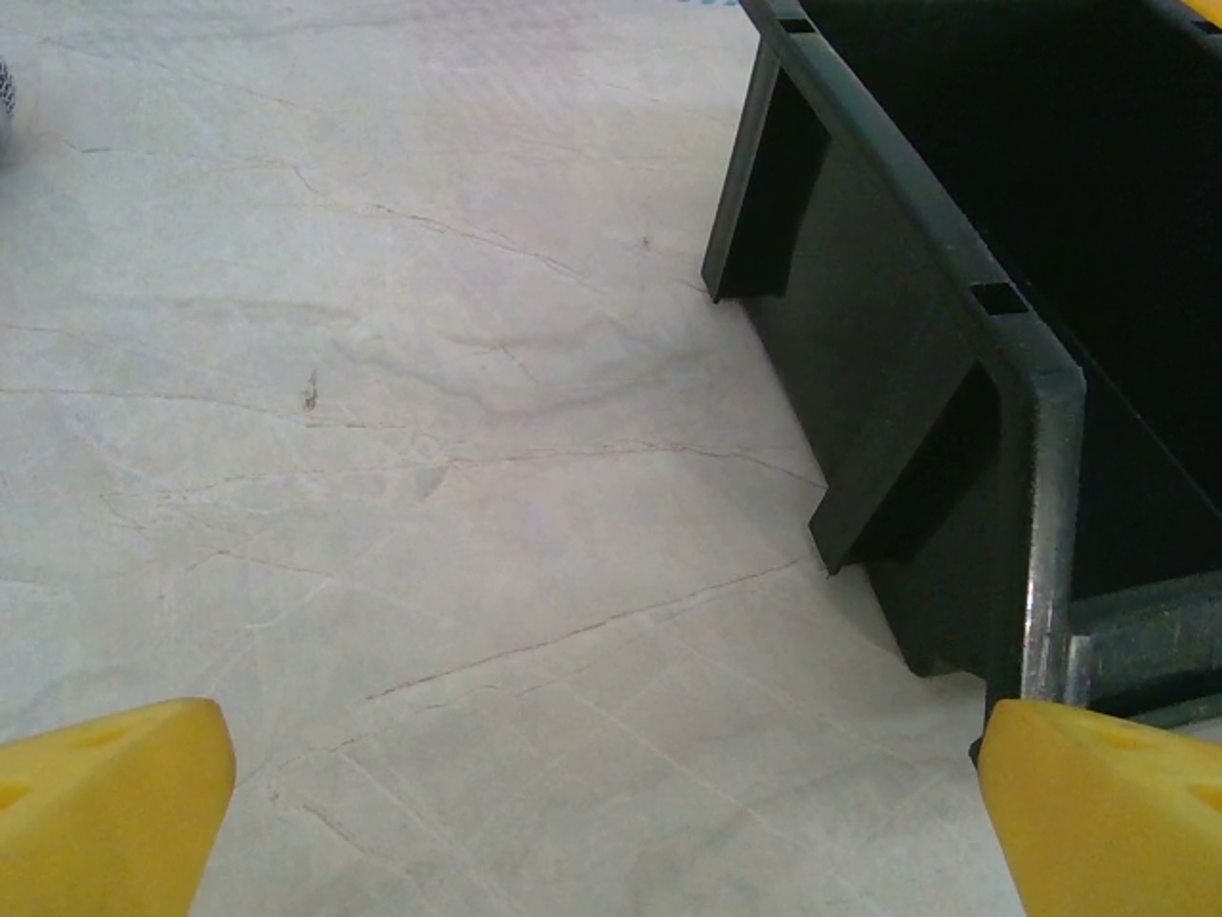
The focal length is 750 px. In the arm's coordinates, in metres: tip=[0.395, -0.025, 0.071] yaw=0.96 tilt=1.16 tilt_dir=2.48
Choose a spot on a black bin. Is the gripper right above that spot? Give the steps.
Black bin: pixel (965, 239)
Spot straight below the gripper: (574, 849)
Gap right in the image ≈ 0.056 m
Gap up in the image ≈ 0.072 m
Image right, in the arm's axes = (cos(yaw), sin(yaw)) = (cos(0.96), sin(0.96)) = (0.574, 0.819)
Image up, in the arm's axes = (-sin(yaw), cos(yaw)) = (-0.819, 0.574)
Move = gap right × image right + gap up × image up = 0.056 × (0.574, 0.819) + 0.072 × (-0.819, 0.574) = (-0.027, 0.087) m
New position = tip + move = (0.395, -0.025) + (-0.027, 0.087) = (0.368, 0.062) m
Length of the move = √((-0.027)² + 0.087²) = 0.091 m
Lined up (within 0.02 m)? 0.091 ≥ 0.02, so no
